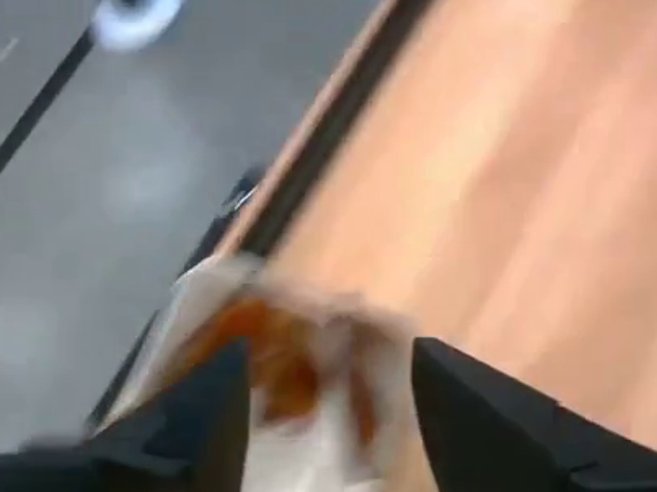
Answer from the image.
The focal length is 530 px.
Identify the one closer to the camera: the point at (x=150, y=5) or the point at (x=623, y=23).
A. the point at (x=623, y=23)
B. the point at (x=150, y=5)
A
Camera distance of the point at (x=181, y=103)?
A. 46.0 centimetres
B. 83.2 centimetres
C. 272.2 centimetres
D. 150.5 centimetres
D
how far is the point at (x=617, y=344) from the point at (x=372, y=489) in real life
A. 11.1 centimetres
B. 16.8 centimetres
B
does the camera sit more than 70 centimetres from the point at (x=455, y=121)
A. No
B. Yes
A
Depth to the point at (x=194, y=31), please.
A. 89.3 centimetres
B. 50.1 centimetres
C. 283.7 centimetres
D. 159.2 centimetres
D
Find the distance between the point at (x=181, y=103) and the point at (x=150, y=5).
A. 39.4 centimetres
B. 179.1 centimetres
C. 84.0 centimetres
A
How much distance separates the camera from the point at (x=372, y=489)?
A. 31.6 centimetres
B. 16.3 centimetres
A
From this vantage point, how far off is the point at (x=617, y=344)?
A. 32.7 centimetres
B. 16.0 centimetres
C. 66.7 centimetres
A
